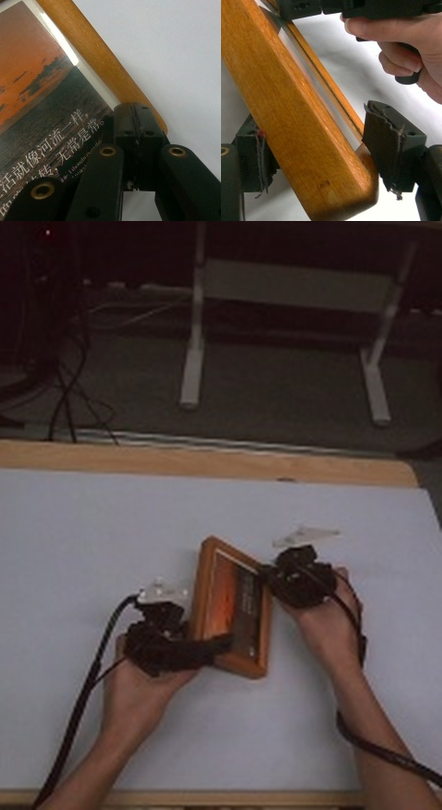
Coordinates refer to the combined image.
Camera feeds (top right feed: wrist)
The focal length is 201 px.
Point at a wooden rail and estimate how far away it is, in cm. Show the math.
Position in the image: (292, 106)
Edges: (253, 117), (309, 84)
Apparent size = √((309 − 253)² + (117 − 84)²) = 65 px
Real size ≈ 2.6 cm
Depth = focal length × real size / apparent size = 201 × 2.6 / 65 = 8.0 cm
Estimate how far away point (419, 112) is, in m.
0.255
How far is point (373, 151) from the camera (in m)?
0.091
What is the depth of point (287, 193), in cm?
13.3
